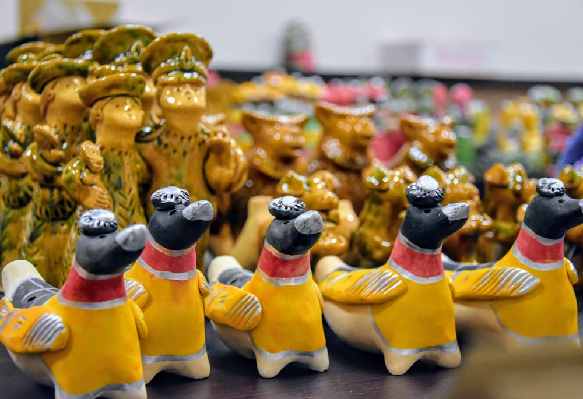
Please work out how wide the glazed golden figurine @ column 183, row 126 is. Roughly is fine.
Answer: approx. 5 cm
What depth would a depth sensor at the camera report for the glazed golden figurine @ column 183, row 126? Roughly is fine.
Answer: approx. 54 cm
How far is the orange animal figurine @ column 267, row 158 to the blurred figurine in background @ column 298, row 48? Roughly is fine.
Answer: approx. 90 cm
